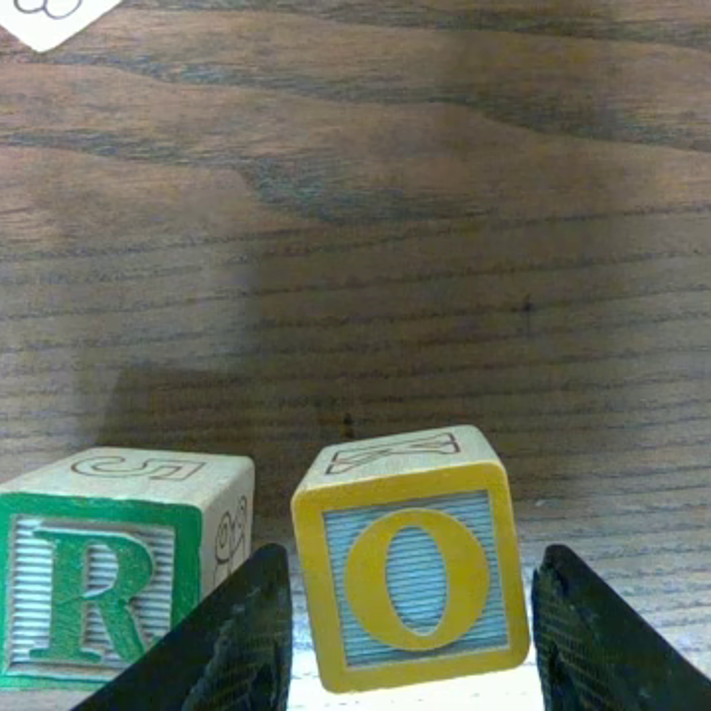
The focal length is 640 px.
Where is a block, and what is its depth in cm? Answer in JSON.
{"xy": [405, 530], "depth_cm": 8.5}
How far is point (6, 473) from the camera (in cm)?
11.6
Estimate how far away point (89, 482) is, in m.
0.093
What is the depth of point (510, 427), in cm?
11.7
